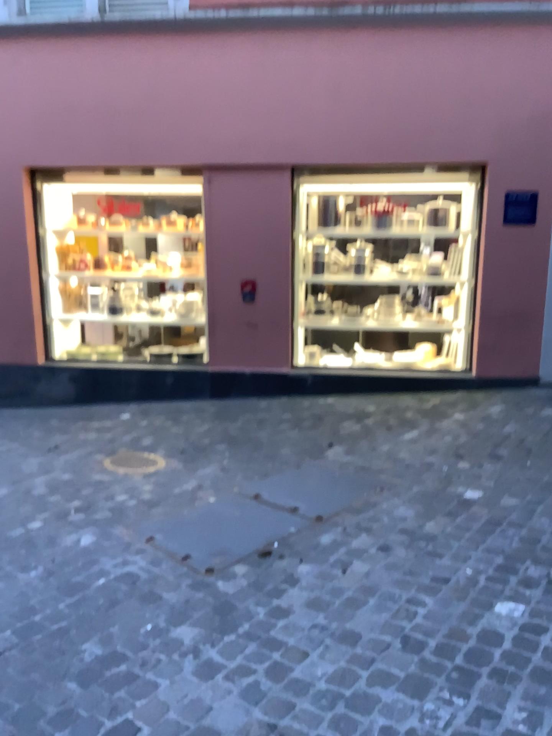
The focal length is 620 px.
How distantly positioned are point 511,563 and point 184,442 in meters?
2.79

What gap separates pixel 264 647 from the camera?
2094 millimetres

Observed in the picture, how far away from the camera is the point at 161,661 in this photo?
2.05 m

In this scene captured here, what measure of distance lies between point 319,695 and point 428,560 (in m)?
0.97

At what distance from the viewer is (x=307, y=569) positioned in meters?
2.63

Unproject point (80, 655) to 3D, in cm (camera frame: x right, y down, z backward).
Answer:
(-66, 101, -211)

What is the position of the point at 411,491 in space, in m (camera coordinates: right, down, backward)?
(0.76, 0.74, -3.45)

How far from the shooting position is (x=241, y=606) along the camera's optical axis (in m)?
2.37

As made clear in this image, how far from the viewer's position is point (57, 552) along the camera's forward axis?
293cm

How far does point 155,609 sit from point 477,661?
118 centimetres

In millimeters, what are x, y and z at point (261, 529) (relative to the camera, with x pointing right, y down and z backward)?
(-66, 848, -3094)

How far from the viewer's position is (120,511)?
3.40 meters

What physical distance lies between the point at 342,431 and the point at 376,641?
2.76 m

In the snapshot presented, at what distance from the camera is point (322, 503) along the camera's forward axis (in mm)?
3385

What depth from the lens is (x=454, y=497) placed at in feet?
10.9

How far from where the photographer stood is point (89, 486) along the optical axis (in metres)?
3.86
